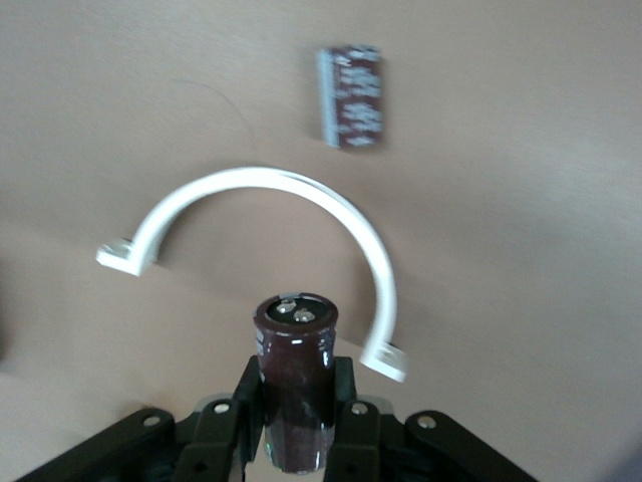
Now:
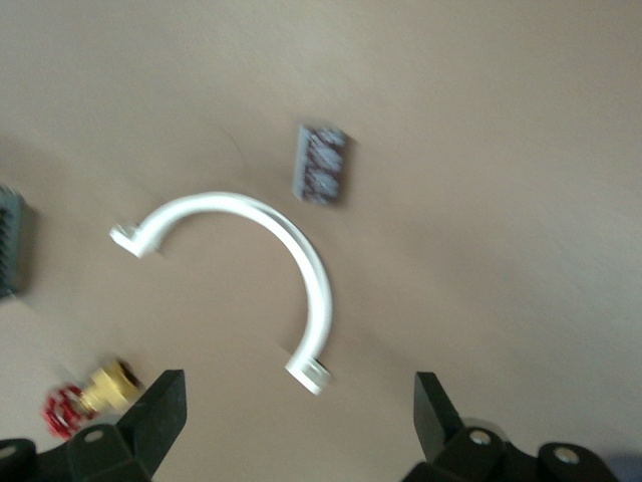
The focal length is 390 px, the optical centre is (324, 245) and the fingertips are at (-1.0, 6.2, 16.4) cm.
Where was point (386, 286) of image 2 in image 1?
[455, 233]
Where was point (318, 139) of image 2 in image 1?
[347, 60]
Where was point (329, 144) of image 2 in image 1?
[362, 62]
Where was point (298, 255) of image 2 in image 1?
[347, 220]
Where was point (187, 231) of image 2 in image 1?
[188, 224]
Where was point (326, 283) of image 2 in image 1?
[383, 250]
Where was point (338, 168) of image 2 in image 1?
[376, 92]
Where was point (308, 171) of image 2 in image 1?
[342, 106]
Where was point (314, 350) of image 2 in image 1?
[385, 334]
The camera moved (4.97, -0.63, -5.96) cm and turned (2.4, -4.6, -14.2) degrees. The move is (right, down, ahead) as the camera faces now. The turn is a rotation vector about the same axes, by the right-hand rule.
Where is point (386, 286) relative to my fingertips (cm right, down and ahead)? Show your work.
Match in image 1: (455, 233)
Lens distortion: small
Corrected for the turn = (455, 233) rotated by (-2.4, 4.6, 14.2) degrees = (488, 287)
Parallax in x = 488 - 386 = 102 px
Pixels from centre = 488 - 324 = 164 px
Depth = (focal length * move right - pixels from centre * move ahead) / parallax = (390 * 4.97 - 164 * (-5.96)) / 102 = (1938.3 - (-977.44)) / 102 = 2915.74 / 102 = 28.6 cm
Right of the camera = (x - centre x) * depth / focal length = (386 - 324) * 28.6 / 390 = 4.5 cm
Down from the camera = (y - centre y) * depth / focal length = (286 - 245) * 28.6 / 390 = 3.0 cm
Offset = (right, down, depth) - fingertips = (4.5, 3.0, 28.6) - (-1.0, 6.2, 16.4) = (5.5, -3.2, 12.2) cm
If I closed now, would that point be between the fingertips? no
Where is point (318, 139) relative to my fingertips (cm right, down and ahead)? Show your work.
Match in image 1: (347, 60)
Lens distortion: small
Corrected for the turn = (347, 60) rotated by (-2.4, 4.6, 14.2) degrees = (420, 92)
Parallax in x = 420 - 318 = 102 px
Pixels from centre = 420 - 324 = 96 px
Depth = (focal length * move right - pixels from centre * move ahead) / parallax = (390 * 4.97 - 96 * (-5.96)) / 102 = (1938.3 - (-572.16)) / 102 = 2510.46 / 102 = 24.6 cm
Right of the camera = (x - centre x) * depth / focal length = (318 - 324) * 24.6 / 390 = -0.4 cm
Down from the camera = (y - centre y) * depth / focal length = (139 - 245) * 24.6 / 390 = -6.7 cm
Offset = (right, down, depth) - fingertips = (-0.4, -6.7, 24.6) - (-1.0, 6.2, 16.4) = (0.6, -12.9, 8.2) cm
If I closed now, would that point be between the fingertips? no
